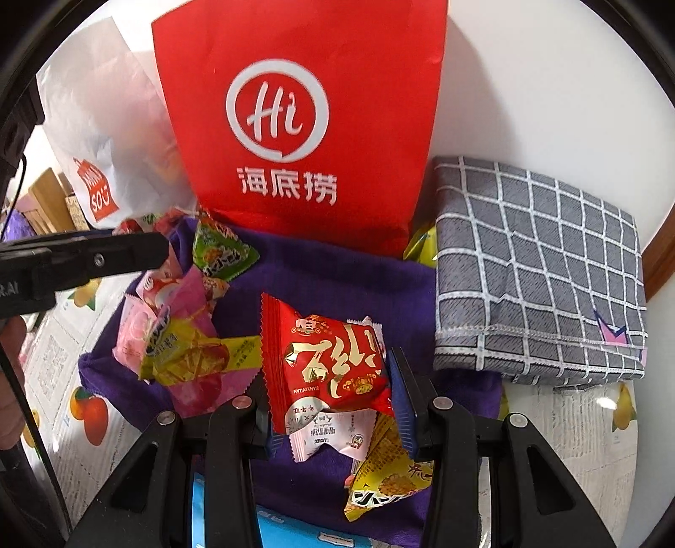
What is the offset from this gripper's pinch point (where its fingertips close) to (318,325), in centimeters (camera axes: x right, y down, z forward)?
(-1.0, -2.1, -2.9)

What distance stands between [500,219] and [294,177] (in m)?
0.199

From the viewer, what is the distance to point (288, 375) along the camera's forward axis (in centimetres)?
8.6

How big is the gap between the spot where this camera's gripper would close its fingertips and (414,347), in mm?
96

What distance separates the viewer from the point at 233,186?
21.8cm

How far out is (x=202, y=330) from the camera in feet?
0.516

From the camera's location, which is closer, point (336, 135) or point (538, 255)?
point (336, 135)

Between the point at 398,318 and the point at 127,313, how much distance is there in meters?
0.242

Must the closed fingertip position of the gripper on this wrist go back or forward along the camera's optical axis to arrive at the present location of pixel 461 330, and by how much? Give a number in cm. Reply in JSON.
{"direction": "forward", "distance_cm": 3.7}

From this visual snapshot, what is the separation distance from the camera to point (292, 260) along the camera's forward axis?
0.245 m

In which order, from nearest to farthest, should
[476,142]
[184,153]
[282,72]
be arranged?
1. [282,72]
2. [184,153]
3. [476,142]

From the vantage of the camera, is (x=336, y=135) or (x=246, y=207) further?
(x=246, y=207)

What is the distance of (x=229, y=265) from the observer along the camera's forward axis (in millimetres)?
238

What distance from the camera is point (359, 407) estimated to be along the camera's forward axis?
0.096 meters

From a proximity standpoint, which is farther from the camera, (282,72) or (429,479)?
(282,72)

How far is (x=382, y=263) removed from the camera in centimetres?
22.5

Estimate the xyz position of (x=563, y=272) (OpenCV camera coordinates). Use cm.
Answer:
(22.5, -1.5, 19.4)

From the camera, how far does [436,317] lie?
0.186 meters

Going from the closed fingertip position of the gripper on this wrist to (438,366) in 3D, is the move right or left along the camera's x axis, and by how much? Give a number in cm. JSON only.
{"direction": "right", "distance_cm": 6.7}

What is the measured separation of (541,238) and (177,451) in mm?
318

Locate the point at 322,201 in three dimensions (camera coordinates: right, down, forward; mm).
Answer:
(-16, -71, 209)

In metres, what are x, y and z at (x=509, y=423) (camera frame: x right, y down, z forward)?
(0.052, 0.043, 0.061)

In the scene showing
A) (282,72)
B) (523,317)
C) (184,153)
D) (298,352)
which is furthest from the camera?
(184,153)

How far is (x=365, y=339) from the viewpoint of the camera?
10.8cm

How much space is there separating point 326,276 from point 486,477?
227 mm

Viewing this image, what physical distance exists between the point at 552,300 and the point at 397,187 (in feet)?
0.558

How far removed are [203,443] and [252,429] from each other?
0.017 metres
